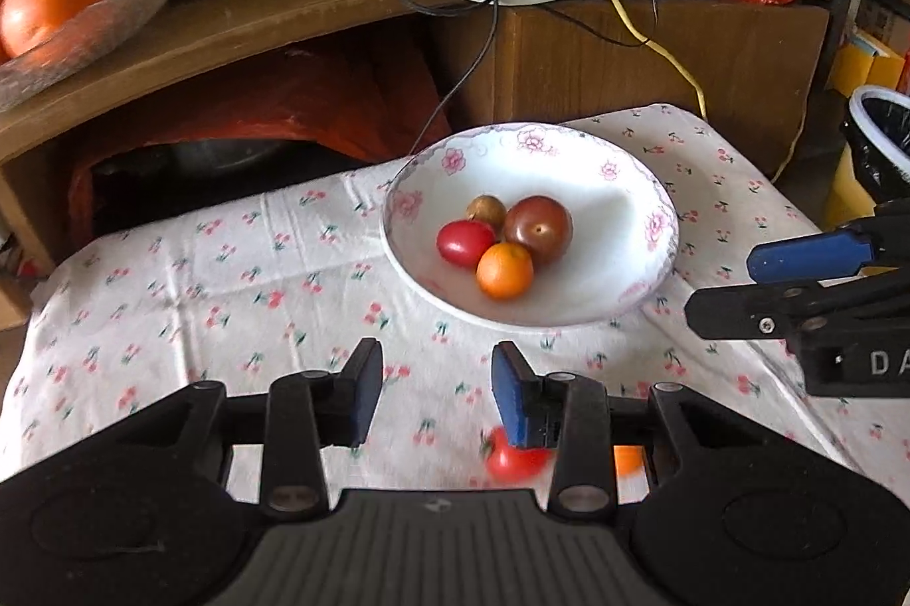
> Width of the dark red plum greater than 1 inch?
yes
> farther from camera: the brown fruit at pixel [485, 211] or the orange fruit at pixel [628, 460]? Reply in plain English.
The brown fruit is the farther one.
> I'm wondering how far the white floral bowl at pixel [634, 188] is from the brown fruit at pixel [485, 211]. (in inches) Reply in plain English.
Around 3.9 inches, point to point.
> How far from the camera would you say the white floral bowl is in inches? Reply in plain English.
The white floral bowl sits about 11.7 inches away.
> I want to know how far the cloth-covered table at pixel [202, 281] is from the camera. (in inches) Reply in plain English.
Estimated at 11.1 inches.
